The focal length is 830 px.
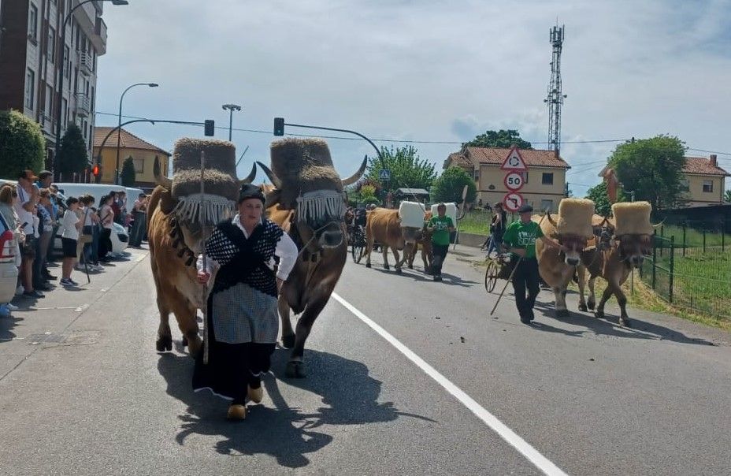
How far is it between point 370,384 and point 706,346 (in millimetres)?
6080

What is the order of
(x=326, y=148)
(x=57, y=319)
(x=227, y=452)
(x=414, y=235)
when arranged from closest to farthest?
(x=227, y=452)
(x=326, y=148)
(x=57, y=319)
(x=414, y=235)

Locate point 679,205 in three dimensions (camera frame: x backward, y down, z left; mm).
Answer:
(-66500, -2635, -25300)

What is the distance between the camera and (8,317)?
11633 millimetres

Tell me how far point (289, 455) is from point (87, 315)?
7477 millimetres

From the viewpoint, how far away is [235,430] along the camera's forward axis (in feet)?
20.1

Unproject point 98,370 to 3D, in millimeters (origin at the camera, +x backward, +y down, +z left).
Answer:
(-8156, 1312, 2644)

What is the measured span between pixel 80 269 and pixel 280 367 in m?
12.6

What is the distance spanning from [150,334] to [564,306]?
7178mm

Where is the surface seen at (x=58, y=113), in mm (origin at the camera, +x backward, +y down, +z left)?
(-32500, -4918, 12085)

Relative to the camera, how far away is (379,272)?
2248 cm

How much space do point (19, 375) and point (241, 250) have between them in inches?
124

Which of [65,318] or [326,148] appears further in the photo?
[65,318]

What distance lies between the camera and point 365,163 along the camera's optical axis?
9352 mm

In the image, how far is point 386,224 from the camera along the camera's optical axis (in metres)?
23.7

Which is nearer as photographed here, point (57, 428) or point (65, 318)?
point (57, 428)

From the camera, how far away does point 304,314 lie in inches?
328

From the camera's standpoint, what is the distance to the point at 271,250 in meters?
6.41

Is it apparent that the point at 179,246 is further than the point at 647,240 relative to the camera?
No

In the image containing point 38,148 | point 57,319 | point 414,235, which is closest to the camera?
point 57,319

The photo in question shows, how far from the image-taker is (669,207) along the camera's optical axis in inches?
2483

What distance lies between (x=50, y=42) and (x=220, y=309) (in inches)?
1744

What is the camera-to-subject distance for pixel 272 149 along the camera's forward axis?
9.09 meters
